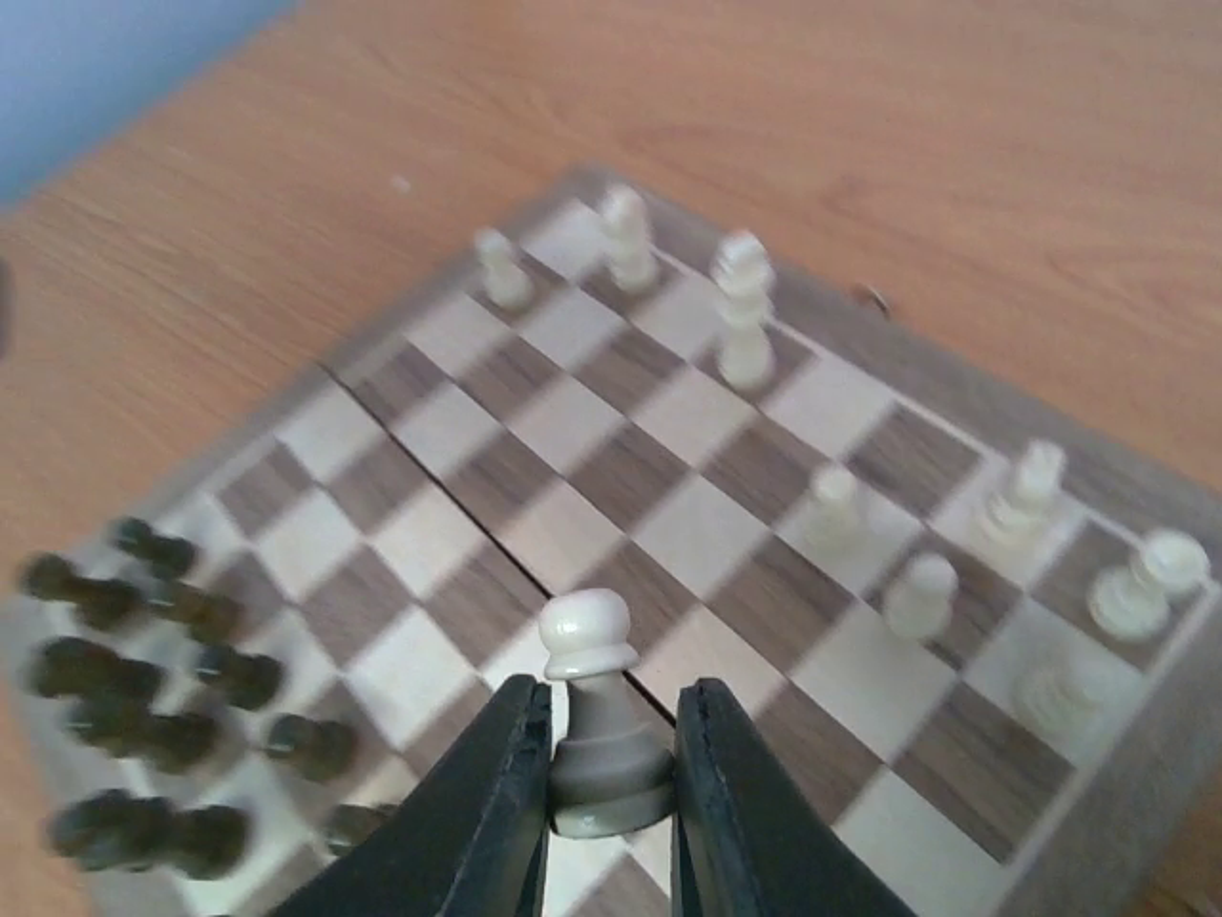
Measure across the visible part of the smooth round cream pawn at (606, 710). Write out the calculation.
Physical size ≈ 2.8 cm
Endpoints: (600, 589), (613, 833)
Size in pixels = sqrt((613 - 600)^2 + (833 - 589)^2) = 244 px
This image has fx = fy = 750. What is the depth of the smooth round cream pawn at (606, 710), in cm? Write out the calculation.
Distance from the camera = focal length * physical size / size in pixels = 750 * 2.8 / 244 = 8.6 cm
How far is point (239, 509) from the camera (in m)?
0.256
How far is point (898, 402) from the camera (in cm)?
23.3
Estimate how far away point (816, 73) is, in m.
0.370
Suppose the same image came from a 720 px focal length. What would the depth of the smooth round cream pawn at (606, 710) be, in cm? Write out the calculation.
Distance from the camera = focal length * physical size / size in pixels = 720 * 2.8 / 244 = 8.3 cm
